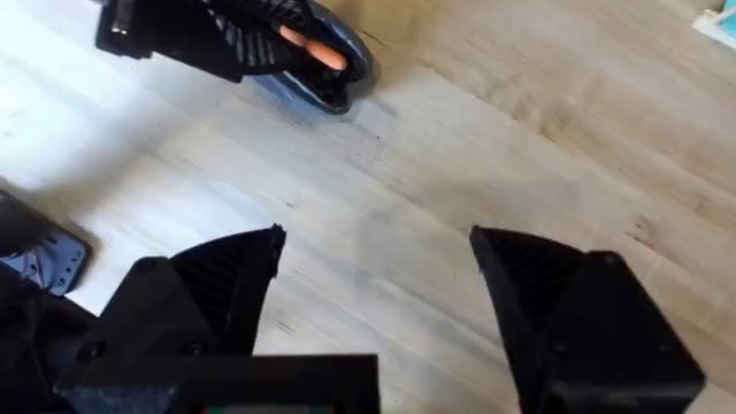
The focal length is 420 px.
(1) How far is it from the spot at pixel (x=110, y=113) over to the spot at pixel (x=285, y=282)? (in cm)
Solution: 29.2
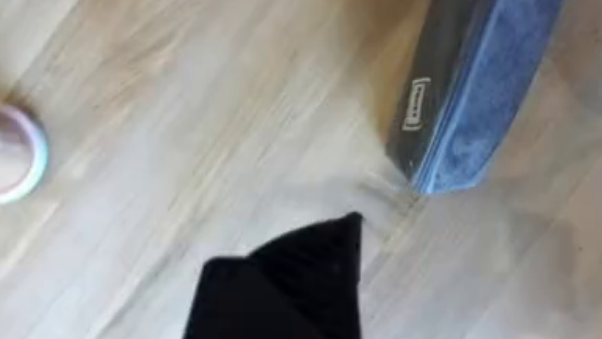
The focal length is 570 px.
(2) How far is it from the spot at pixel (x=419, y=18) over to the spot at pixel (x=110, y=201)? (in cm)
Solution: 28.9
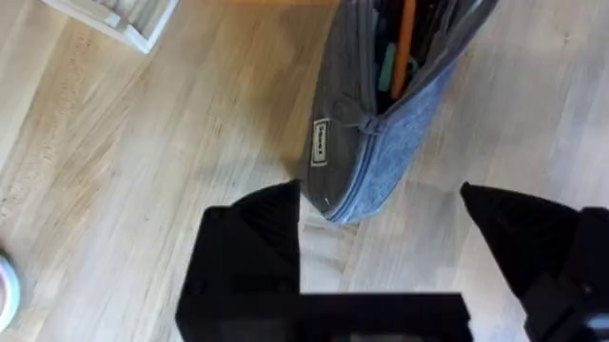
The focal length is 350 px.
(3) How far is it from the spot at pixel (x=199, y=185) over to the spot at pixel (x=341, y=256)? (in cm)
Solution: 14.2
